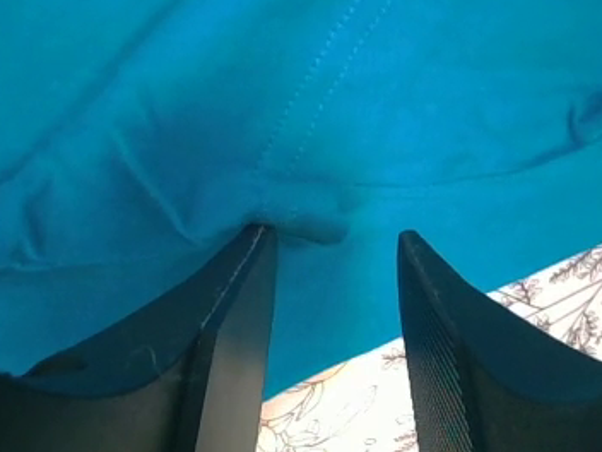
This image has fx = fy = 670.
[request] Would the spot at pixel x=411, y=245 be more than 0.3 m from the camera in this shot?
[A] No
[B] Yes
[reply] A
[request] Can you tell me which is farther away, the spot at pixel x=159, y=269 or the spot at pixel x=137, y=322?
[A] the spot at pixel x=137, y=322
[B] the spot at pixel x=159, y=269
[reply] B
[request] Tell me the distance from the camera to the spot at pixel x=267, y=124.
[A] 0.086 m
[B] 0.144 m
[reply] B
[request] How far away from the viewer does the spot at pixel x=440, y=310 sit?
[A] 0.095 m
[B] 0.056 m
[C] 0.161 m
[reply] A
[request] Along the camera's depth axis, how much farther is the spot at pixel x=561, y=7 than the spot at pixel x=318, y=23?
[A] 0.014 m
[B] 0.008 m
[C] 0.048 m
[D] 0.026 m
[reply] D
[request] Distance, the spot at pixel x=159, y=269 to the spot at pixel x=440, y=310?
[A] 0.321 m
[B] 0.078 m
[C] 0.200 m
[D] 0.124 m
[reply] B
[request] Judging from the image, how far is the spot at pixel x=137, y=322 from the spot at pixel x=318, y=23?
[A] 0.049 m
[B] 0.075 m
[reply] B
